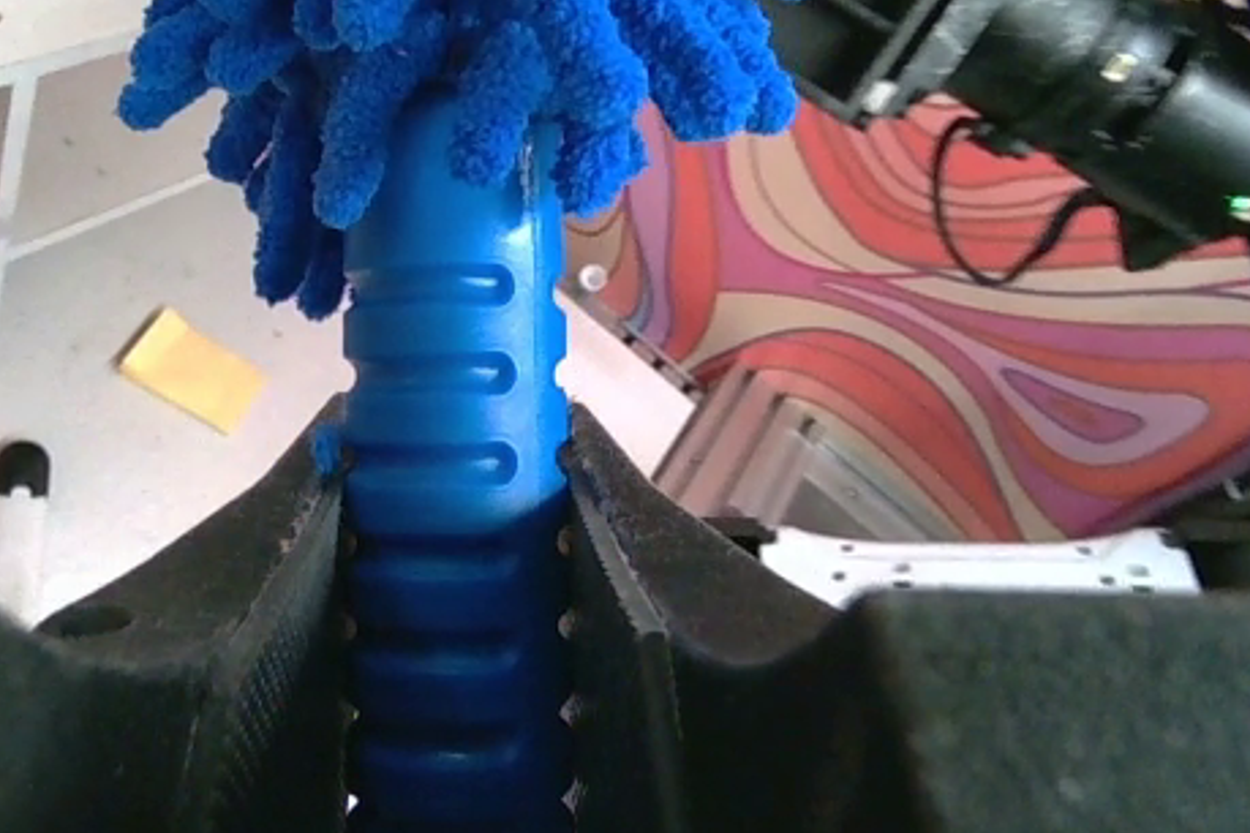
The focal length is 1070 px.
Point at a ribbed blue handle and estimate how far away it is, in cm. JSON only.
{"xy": [458, 749], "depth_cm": 10.1}
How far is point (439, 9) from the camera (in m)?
0.104
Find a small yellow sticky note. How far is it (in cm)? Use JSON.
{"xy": [175, 360], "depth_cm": 64.4}
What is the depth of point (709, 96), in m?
0.101
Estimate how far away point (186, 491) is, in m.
0.604
